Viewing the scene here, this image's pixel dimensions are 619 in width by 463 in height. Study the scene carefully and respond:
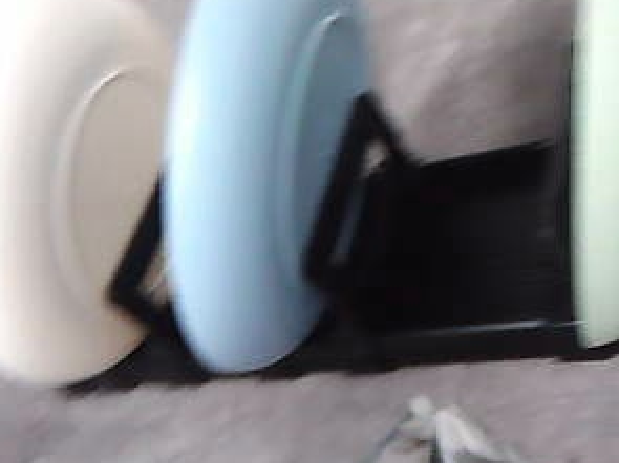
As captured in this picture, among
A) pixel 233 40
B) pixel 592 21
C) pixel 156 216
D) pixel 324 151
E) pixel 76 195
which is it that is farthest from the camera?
pixel 156 216

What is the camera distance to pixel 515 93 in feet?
1.686

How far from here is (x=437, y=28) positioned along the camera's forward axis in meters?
0.597

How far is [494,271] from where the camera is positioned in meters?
0.435

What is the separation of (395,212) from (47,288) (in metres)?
0.166

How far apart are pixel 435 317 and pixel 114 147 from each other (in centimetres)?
17.6

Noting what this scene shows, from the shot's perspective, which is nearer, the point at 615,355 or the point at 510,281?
the point at 615,355

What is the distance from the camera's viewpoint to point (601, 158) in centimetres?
24.4

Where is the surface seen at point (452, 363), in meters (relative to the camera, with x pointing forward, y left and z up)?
(0.422, -0.064, -0.060)

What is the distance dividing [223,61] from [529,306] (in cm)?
17.5

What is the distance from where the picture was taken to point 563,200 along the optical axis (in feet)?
1.139

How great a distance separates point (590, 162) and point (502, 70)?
0.983 ft

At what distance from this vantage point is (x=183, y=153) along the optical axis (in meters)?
0.325

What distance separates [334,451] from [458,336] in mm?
81

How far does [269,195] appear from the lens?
35.1 centimetres

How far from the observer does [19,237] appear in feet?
1.417

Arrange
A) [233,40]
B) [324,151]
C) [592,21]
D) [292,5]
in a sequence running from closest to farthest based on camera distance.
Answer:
[592,21] → [233,40] → [292,5] → [324,151]

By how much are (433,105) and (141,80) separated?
166 millimetres

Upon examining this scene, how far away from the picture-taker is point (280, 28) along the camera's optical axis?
34.6cm

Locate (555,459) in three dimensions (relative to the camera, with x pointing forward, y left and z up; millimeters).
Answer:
(361, -96, -90)

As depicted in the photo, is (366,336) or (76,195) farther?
(76,195)

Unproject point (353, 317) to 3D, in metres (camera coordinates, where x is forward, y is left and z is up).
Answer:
(0.426, -0.020, -0.039)

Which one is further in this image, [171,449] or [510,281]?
[171,449]
